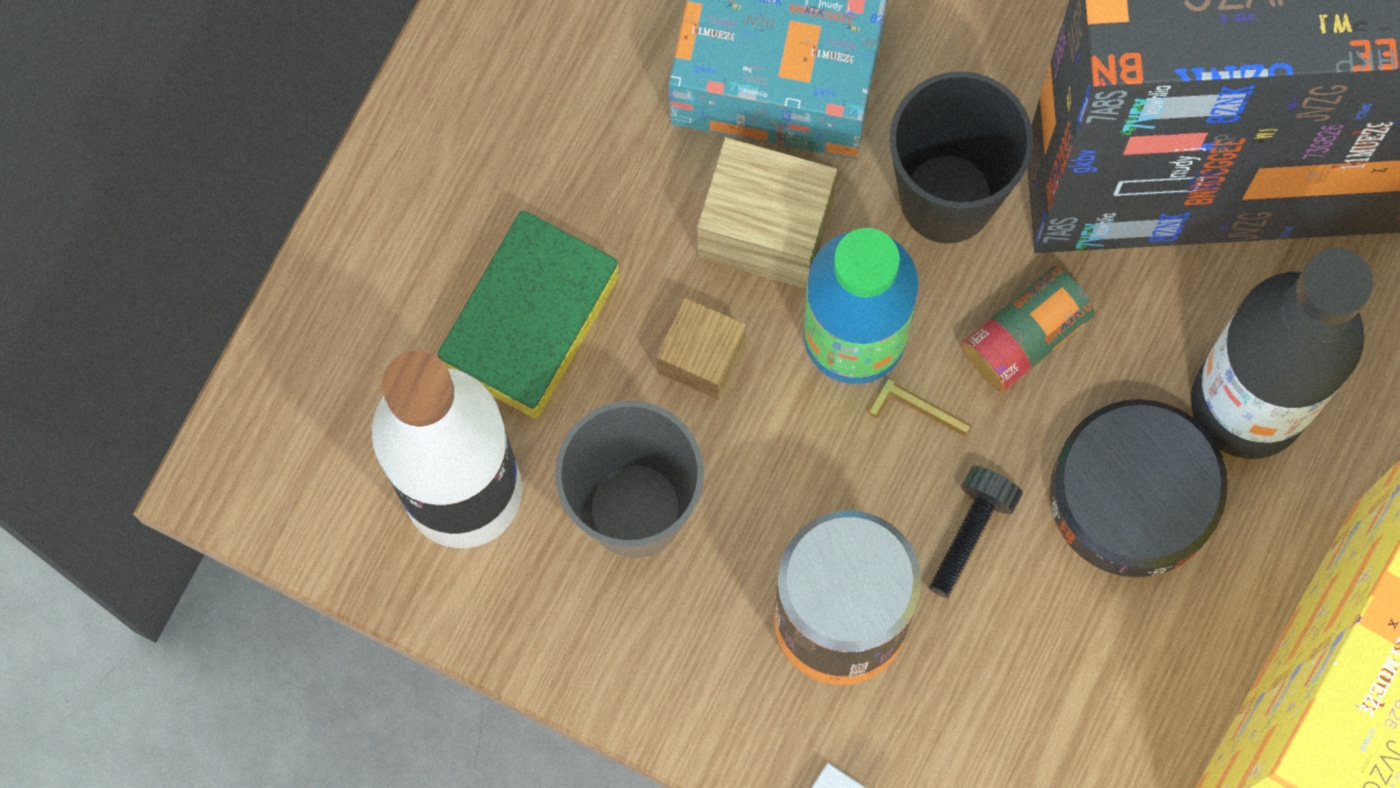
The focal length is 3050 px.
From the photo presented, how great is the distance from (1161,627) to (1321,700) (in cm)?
31.0

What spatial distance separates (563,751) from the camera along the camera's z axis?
241.8cm

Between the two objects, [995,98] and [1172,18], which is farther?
[995,98]

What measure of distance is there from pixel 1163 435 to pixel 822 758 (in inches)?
9.12

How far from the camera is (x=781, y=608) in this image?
1.417 metres

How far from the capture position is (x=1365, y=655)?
1.213m

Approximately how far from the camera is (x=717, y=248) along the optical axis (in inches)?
60.43

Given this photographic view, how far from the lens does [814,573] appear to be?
140.2cm

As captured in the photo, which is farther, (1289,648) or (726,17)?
(726,17)

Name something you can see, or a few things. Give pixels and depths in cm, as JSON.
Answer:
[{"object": "block", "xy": [766, 212], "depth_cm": 150.9}, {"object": "hex key", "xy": [917, 405], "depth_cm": 153.9}]

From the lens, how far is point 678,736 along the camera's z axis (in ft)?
4.948

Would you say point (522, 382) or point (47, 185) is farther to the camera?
point (47, 185)

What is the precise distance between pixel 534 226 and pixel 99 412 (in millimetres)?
578

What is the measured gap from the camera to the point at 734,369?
1550 millimetres

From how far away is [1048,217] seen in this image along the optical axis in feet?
4.917

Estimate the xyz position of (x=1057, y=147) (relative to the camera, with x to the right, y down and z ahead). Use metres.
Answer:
(0.169, -0.116, 1.442)

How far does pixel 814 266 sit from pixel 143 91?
532 millimetres

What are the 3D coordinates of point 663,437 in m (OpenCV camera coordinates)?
(-0.018, 0.021, 1.482)
